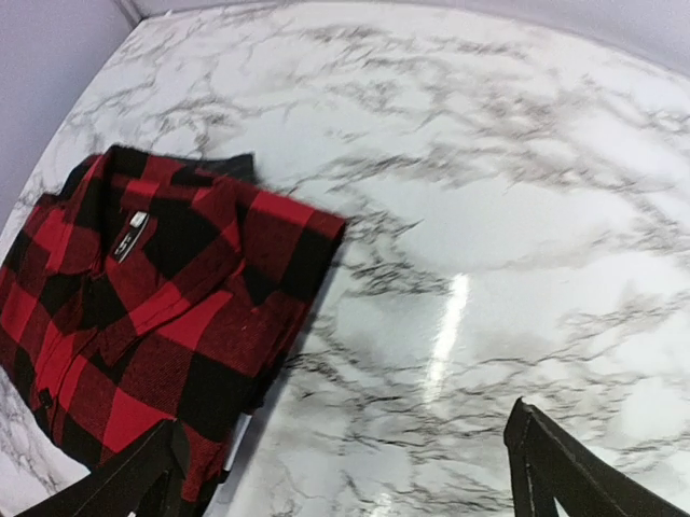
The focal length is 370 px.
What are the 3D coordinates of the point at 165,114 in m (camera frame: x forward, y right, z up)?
(0.357, -0.186, 0.154)

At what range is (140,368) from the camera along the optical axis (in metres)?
0.172

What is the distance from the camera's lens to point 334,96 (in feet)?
1.033

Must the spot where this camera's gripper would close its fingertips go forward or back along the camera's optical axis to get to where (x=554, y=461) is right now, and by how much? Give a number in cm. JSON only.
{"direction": "back", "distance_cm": 2.6}

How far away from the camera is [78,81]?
18.32 inches

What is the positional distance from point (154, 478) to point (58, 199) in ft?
0.961

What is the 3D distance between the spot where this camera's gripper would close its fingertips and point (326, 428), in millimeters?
134

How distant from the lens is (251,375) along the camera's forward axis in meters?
0.166

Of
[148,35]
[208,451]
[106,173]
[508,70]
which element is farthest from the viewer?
[148,35]

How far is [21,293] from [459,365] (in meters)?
0.324

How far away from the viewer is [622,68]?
0.897 feet

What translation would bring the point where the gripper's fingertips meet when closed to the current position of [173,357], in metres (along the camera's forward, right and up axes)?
(0.078, -0.084, 0.001)

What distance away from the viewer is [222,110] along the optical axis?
33.8cm

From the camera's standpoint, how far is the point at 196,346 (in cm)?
17.1

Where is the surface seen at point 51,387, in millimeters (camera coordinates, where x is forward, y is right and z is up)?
(178, -181, -84)

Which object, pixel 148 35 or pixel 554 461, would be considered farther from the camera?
pixel 148 35

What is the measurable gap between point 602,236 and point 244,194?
0.253 metres

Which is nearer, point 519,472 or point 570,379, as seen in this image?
point 519,472

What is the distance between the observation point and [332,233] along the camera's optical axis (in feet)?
0.702

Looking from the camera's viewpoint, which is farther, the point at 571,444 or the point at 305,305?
the point at 305,305

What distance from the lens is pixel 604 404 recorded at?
183mm

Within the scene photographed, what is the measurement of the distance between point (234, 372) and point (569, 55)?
1.334 feet

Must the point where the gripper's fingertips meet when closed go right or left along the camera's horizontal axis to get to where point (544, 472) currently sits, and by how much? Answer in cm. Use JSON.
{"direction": "right", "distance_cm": 5.0}

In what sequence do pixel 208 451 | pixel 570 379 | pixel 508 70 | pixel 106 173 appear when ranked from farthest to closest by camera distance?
1. pixel 508 70
2. pixel 106 173
3. pixel 570 379
4. pixel 208 451

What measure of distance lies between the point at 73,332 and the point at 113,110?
1.056ft

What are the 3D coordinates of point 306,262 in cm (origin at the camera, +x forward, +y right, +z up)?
(21.0, -1.7, -0.4)

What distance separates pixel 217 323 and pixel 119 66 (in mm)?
483
